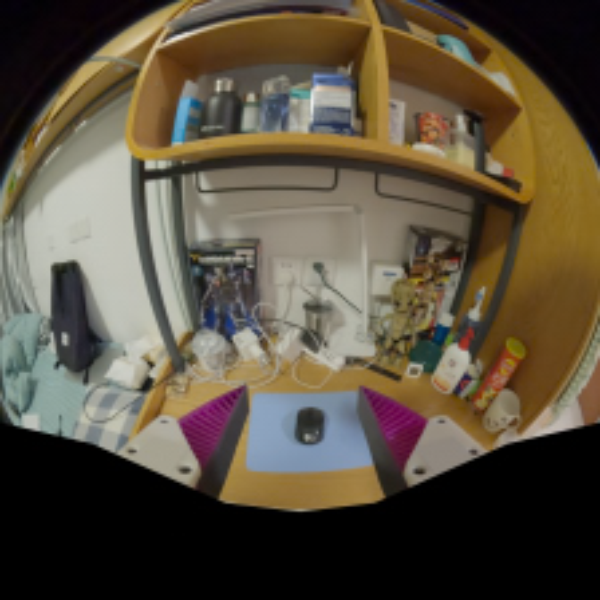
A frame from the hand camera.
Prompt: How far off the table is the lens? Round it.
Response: 19in

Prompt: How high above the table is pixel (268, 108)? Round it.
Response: 24in

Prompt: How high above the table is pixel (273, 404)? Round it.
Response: 0in

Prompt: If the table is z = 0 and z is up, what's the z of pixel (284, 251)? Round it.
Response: 11in

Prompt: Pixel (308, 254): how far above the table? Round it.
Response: 10in

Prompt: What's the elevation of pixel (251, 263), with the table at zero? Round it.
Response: 10in

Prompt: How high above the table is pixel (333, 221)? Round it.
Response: 14in

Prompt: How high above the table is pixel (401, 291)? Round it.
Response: 8in

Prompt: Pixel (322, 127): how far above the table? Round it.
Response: 22in

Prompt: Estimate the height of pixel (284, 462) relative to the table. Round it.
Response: 0in

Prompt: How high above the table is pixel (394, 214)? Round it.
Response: 16in

